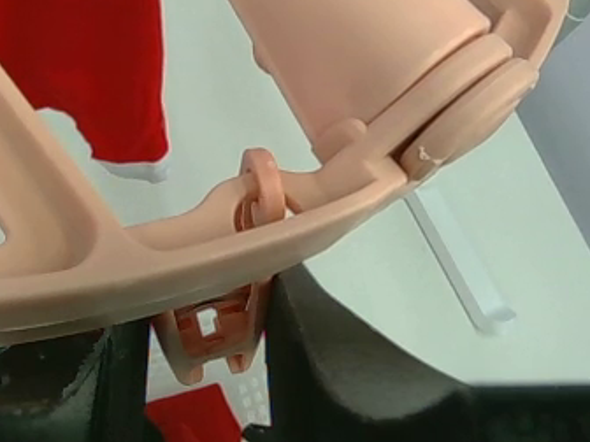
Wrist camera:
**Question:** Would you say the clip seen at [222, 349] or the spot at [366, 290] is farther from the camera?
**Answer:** the spot at [366, 290]

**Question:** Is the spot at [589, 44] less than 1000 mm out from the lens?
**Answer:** yes

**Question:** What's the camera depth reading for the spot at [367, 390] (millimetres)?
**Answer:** 74 mm

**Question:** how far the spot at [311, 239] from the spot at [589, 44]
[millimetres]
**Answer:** 853 mm

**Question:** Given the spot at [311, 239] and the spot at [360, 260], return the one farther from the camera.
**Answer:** the spot at [360, 260]

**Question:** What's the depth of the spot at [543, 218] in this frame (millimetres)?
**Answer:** 814 mm

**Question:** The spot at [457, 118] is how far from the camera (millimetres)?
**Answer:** 103 mm

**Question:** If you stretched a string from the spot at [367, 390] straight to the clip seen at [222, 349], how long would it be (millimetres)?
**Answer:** 50 mm

